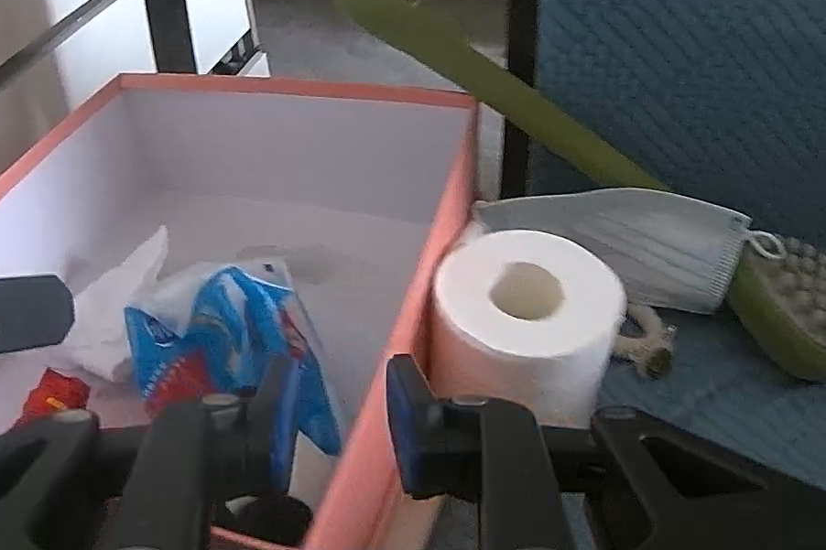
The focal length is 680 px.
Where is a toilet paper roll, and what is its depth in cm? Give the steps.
Pixel: (528, 313)
Edges: (434, 298), (611, 344)
Size in the image = √((611 - 434)² + (344 - 298)²) = 183 px
Real size ≈ 9.0 cm
Depth = focal length × real size / size in the image = 680 × 9.0 / 183 = 33.4 cm
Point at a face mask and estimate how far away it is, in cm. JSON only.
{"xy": [671, 247], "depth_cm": 39.4}
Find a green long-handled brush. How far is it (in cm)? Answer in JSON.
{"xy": [798, 308], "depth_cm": 34.9}
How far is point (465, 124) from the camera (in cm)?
42.9
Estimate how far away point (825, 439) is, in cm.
33.0
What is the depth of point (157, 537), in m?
0.060
